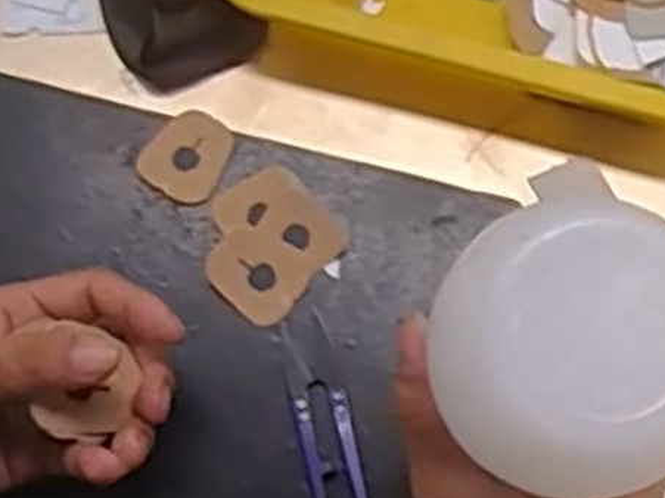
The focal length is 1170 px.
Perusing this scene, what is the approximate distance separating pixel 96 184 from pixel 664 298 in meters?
0.295

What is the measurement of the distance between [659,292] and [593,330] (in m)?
0.017

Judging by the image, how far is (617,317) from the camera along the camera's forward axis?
25.8cm

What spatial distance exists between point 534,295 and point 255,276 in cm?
22.9

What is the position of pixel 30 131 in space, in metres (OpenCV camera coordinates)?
(-0.128, -0.050, 0.503)

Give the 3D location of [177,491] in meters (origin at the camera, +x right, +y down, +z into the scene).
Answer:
(-0.060, 0.094, 0.453)

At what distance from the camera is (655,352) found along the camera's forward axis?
0.257 meters

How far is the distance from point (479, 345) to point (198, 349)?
22.8 cm

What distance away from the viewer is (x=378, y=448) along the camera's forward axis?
0.456 m

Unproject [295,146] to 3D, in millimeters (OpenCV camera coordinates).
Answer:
(-15, -44, 500)

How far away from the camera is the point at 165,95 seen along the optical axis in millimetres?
529

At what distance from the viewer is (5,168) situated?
501 millimetres

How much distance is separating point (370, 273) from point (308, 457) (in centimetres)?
7.9

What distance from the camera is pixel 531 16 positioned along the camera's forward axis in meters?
0.532

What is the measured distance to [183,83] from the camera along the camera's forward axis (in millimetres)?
532

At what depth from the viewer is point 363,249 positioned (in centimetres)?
48.1

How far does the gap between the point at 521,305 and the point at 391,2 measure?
0.307m

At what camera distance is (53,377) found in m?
0.392
